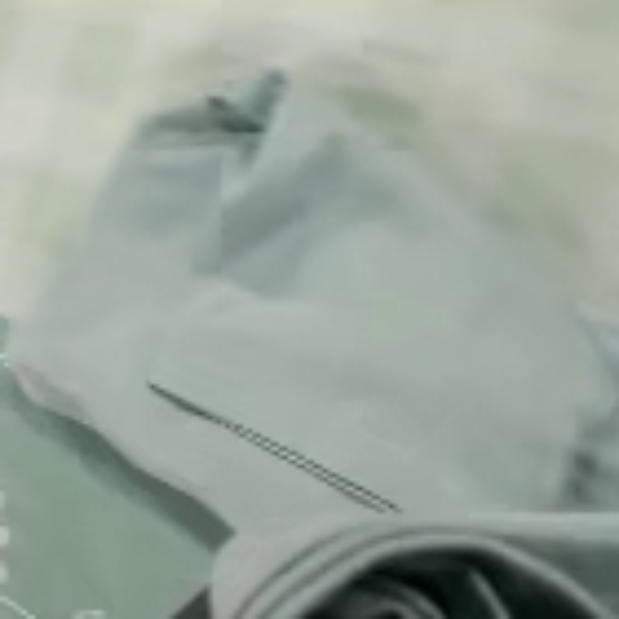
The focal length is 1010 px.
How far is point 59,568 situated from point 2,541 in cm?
4.0

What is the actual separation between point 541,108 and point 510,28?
0.116ft

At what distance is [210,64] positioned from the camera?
482mm

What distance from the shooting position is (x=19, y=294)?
51.9 cm

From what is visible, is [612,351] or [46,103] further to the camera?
[46,103]

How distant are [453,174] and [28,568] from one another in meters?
0.281

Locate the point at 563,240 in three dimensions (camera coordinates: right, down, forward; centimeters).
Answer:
(9.5, -2.5, 39.5)

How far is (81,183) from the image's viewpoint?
1.670ft

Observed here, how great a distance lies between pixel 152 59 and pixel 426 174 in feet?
0.519

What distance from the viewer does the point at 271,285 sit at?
17.05 inches

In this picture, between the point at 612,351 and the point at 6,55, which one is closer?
the point at 612,351

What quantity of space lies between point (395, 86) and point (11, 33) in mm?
228

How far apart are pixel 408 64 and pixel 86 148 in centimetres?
17.1

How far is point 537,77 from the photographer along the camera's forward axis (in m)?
0.408

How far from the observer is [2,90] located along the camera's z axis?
542mm

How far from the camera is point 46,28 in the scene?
1.746 ft

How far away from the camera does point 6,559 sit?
502 mm

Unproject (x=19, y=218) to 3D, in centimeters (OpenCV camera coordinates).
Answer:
(-15.0, -4.7, 52.3)

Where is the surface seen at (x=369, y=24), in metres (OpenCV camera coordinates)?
(0.024, -0.119, 0.444)

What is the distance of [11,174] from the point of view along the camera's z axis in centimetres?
53.1
